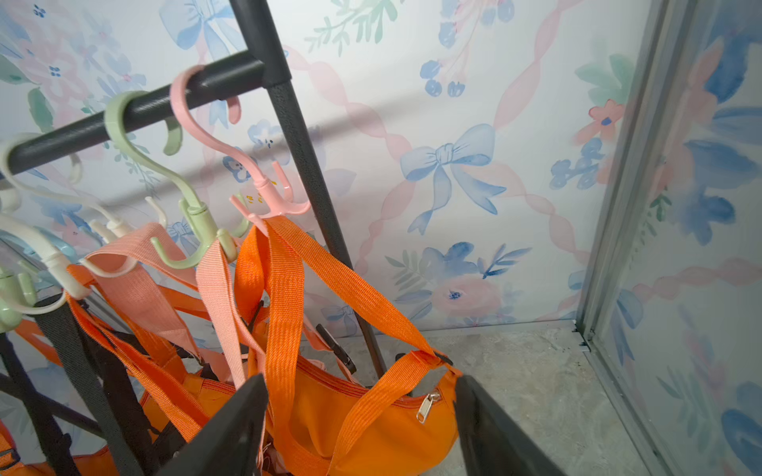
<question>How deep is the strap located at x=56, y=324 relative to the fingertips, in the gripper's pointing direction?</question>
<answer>12.5 centimeters</answer>
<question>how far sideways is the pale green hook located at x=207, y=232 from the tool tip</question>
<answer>13.0 centimeters to the left</answer>
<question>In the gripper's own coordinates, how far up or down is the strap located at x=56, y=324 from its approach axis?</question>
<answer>9.2 centimeters down</answer>
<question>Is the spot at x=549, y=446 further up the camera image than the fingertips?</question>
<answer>no</answer>
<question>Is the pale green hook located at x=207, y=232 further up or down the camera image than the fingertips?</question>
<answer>up</answer>
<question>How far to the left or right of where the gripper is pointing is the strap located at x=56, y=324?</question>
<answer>29.1 centimeters to the left</answer>
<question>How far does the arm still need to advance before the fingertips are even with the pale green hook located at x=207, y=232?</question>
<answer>13.4 centimeters</answer>
